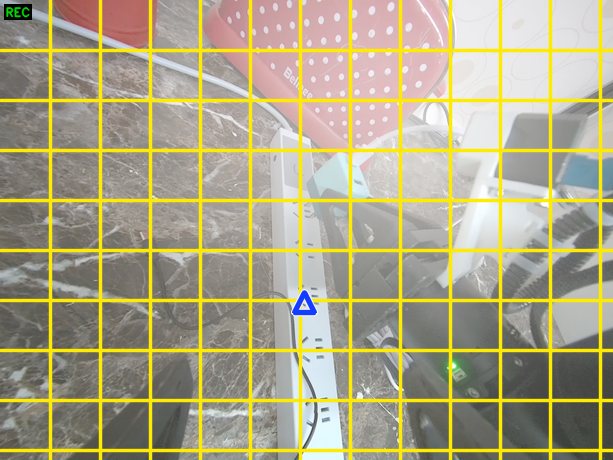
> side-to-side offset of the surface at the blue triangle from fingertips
0.8 centimeters to the right.
